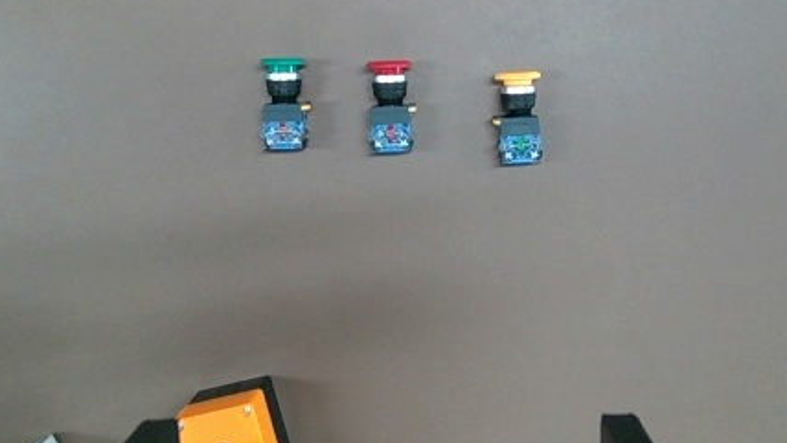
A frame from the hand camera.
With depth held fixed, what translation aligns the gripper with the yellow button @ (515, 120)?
right 79 mm / up 51 mm
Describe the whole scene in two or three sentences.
Three push-button switches lie on a plain grey surface, with a green cap on the left, a red one in the middle and a yellow-orange one on the right. Each has a dark body with a blue section at the end away from the cap. At the bottom edge, an orange and black part and a small black part, likely belonging to the gripper, come into view.
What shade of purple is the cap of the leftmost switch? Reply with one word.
Green
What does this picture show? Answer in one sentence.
Three push buttons with differently coloured caps lie in a row on a plain grey surface, with parts of a gripper at the bottom edge.
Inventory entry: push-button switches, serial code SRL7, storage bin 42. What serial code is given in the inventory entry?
The serial code is SRL7.
